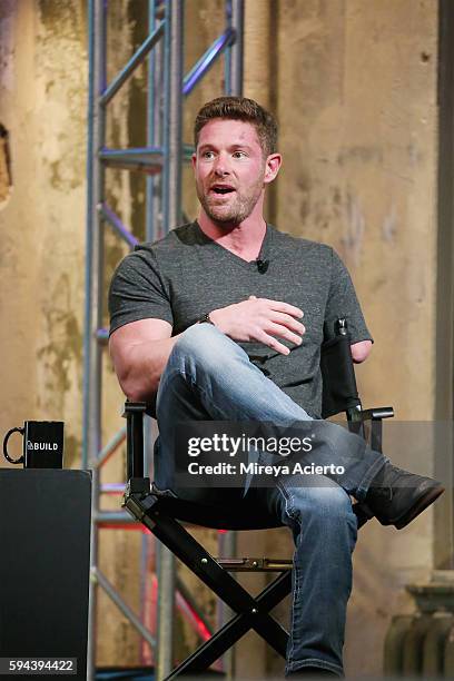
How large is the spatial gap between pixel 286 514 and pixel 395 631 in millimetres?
3766

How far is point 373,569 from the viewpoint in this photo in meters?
8.55

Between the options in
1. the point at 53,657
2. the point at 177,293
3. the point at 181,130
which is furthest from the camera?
the point at 181,130

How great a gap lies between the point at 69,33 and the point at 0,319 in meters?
1.13

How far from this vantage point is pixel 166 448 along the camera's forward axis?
500 cm

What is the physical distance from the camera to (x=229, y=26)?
28.1ft

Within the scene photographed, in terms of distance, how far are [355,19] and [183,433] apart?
14.0 feet

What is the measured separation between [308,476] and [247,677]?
4028 millimetres

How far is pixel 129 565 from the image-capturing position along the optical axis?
9.25 metres

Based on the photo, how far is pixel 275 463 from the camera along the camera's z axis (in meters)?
4.79

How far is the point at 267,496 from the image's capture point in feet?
16.3

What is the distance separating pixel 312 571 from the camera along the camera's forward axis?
14.8 feet

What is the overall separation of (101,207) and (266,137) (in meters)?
2.76

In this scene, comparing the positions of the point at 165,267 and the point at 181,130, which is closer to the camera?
the point at 165,267

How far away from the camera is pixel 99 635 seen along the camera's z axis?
9.28m

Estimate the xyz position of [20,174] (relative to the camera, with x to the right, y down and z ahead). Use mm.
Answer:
(-788, -635, 9461)

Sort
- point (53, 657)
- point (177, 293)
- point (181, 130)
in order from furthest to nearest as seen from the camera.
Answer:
point (181, 130), point (177, 293), point (53, 657)

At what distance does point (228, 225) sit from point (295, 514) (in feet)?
4.01

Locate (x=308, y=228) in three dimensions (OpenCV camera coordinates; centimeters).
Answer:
(29, -40, 884)

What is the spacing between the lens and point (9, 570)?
4480 millimetres

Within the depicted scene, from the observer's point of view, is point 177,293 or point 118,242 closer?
point 177,293

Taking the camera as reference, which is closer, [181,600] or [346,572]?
[346,572]

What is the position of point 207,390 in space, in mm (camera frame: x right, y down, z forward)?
(-38, 96, 4793)
